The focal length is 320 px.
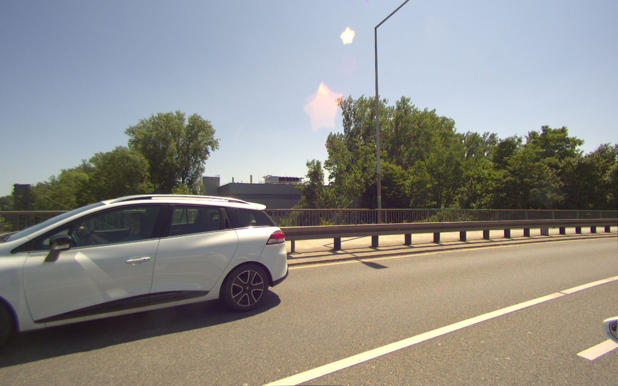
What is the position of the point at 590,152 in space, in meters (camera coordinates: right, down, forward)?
(22.64, -3.37, 25.73)

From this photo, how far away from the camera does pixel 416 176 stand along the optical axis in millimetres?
45900

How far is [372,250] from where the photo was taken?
8.32 metres

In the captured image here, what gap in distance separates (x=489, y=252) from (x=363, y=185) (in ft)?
124

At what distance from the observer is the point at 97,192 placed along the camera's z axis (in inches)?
3006

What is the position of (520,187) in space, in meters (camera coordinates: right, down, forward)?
(21.72, -0.78, 32.84)

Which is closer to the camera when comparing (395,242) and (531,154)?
(395,242)

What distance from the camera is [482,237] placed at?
37.3 ft

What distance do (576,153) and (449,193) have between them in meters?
18.5

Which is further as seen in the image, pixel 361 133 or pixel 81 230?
pixel 361 133

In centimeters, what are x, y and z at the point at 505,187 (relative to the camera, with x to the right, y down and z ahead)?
(1794, -75, 2933)

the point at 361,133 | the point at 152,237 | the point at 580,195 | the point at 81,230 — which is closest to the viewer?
the point at 81,230

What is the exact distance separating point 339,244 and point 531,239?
7898 millimetres

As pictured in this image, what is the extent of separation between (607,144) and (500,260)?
101 ft

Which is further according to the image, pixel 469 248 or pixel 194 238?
pixel 469 248

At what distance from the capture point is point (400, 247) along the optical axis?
872 centimetres

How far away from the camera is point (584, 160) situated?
1000 inches

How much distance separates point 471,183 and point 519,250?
31.8 m

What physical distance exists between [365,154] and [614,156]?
2591 cm

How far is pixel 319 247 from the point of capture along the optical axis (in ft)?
27.6

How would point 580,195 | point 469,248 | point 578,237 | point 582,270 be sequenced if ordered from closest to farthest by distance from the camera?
1. point 582,270
2. point 469,248
3. point 578,237
4. point 580,195

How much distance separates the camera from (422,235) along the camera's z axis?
11535 mm

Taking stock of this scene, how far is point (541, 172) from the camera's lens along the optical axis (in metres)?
27.6
